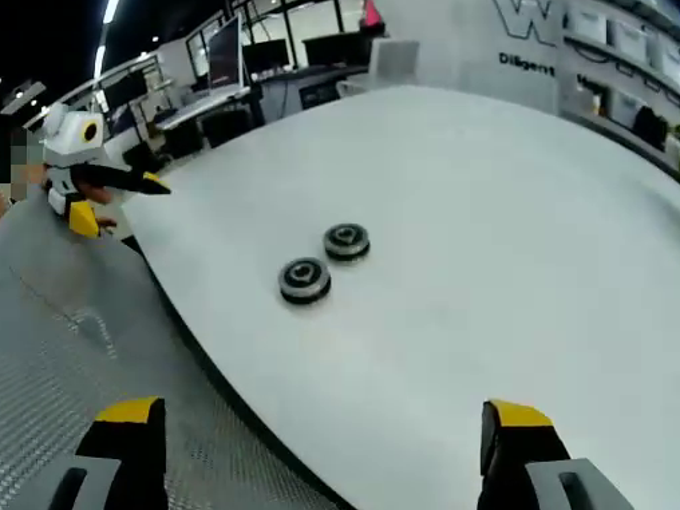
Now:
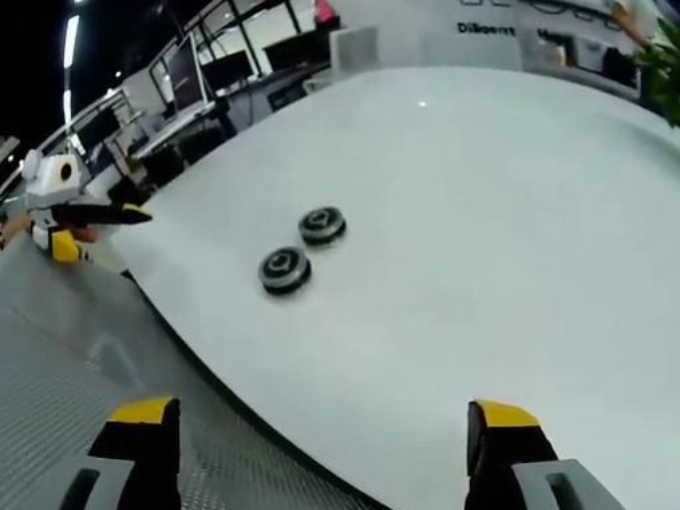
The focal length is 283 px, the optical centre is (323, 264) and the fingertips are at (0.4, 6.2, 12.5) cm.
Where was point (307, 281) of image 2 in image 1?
[325, 296]
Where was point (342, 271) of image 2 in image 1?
[361, 290]
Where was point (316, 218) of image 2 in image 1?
[342, 234]
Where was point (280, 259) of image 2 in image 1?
[302, 269]
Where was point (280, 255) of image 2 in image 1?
[302, 264]
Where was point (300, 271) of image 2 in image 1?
[321, 285]
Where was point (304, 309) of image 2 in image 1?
[320, 324]
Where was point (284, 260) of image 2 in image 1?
[306, 271]
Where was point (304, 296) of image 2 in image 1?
[321, 310]
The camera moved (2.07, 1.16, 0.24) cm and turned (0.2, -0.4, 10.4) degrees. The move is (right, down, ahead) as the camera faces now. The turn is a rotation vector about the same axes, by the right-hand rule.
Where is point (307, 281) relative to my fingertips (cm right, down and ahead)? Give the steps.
Match in image 1: (325, 296)
Lens distortion: small
Without the rotation = (325, 296) rotated by (-0.2, 0.4, -10.4) degrees = (333, 296)
Disparity in x = 333 − 307 = 26 px
Pixels from centre = 333 − 323 = 10 px
Depth = (focal length × move right − pixels from centre × move ahead) / disparity = (283 × 2.07 − 10 × 0.24) / 26 = (585.81 − 2.4) / 26 = 583.41 / 26 = 22.4 cm
Right of the camera = (x − centre x) × depth / focal length = (307 − 323) × 22.4 / 283 = -1.3 cm
Down from the camera = (y − centre y) × depth / focal length = (281 − 264) × 22.4 / 283 = 1.3 cm
From the fingertips = (right, down, depth) − fingertips = (-1.3, 1.3, 22.4) − (0.4, 6.2, 12.5) = (-1.7, -4.9, 9.9) cm
Between the fingers? no
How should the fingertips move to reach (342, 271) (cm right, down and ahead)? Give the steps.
Match in image 1: (361, 290)
Lens distortion: small
Without the rotation = (361, 290) rotated by (-0.2, 0.4, -10.4) degrees = (367, 284)
Disparity in x = 367 − 342 = 25 px
Pixels from centre = 367 − 323 = 44 px
Depth = (focal length × move right − pixels from centre × move ahead) / disparity = (283 × 2.07 − 44 × 0.24) / 25 = (585.81 − 10.56) / 25 = 575.25 / 25 = 23.0 cm
Right of the camera = (x − centre x) × depth / focal length = (342 − 323) × 23.0 / 283 = 1.5 cm
Down from the camera = (y − centre y) × depth / focal length = (271 − 264) × 23.0 / 283 = 0.6 cm
From the fingertips = (right, down, depth) − fingertips = (1.5, 0.6, 23.0) − (0.4, 6.2, 12.5) = (1.1, -5.6, 10.5) cm
Between the fingers? no
